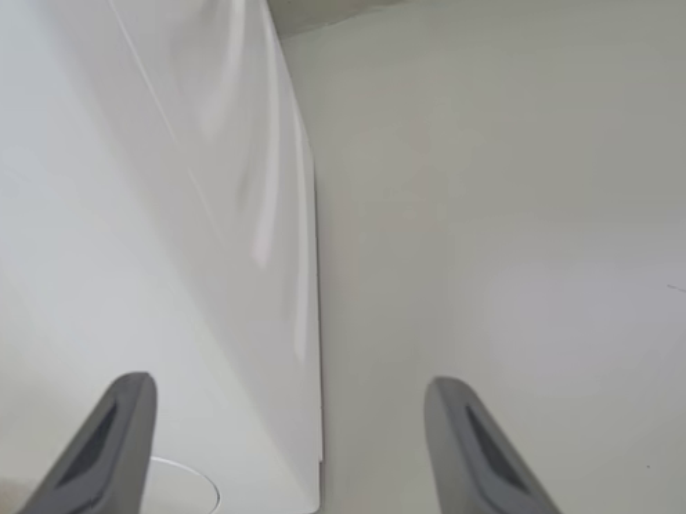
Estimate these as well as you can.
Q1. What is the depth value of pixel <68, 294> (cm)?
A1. 27.3 centimeters.

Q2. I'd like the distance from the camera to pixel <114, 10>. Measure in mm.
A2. About 248 millimeters.

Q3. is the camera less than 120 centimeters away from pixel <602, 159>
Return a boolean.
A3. true

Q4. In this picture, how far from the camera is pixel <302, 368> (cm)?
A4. It's 43.7 centimeters away.

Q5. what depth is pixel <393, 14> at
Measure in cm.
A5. Looks like 94.5 centimeters.

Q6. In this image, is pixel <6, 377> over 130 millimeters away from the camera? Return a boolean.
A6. true

